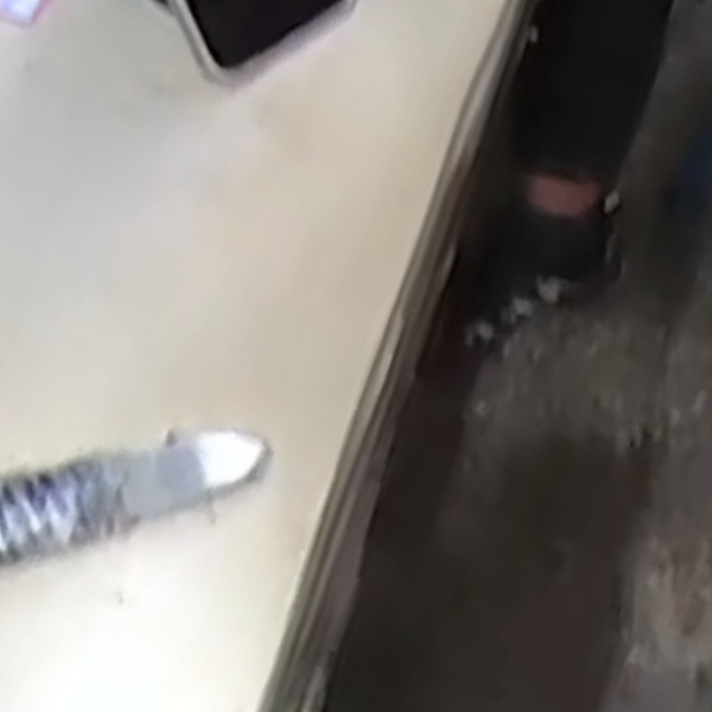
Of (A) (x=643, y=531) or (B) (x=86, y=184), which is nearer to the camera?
(B) (x=86, y=184)

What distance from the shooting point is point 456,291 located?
4.008 ft

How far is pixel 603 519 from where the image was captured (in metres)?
1.25

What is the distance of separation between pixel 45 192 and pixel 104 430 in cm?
10.3

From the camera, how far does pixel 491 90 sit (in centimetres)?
57.7

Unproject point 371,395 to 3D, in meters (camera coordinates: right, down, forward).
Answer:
(0.006, 0.014, 0.494)

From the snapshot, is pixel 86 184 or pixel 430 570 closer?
pixel 86 184

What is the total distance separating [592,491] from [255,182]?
0.78 meters

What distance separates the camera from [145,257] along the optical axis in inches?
20.06

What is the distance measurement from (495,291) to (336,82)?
695 mm

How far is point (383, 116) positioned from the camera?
0.55 metres

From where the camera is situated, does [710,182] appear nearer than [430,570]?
No

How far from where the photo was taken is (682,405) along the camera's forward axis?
1299 millimetres

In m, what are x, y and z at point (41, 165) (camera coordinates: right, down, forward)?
(-0.119, -0.072, 0.522)

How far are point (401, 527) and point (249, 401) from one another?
73.3 cm

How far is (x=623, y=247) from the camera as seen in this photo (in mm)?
1323

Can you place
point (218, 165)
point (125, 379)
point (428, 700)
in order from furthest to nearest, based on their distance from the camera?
1. point (428, 700)
2. point (218, 165)
3. point (125, 379)

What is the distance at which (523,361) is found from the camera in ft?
4.22

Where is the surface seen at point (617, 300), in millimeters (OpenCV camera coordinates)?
(251, -54, 1319)

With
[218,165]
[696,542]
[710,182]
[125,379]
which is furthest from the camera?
[710,182]

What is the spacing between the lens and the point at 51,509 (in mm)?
436

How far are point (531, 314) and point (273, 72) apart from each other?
739 millimetres

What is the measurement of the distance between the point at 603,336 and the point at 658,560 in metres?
0.22
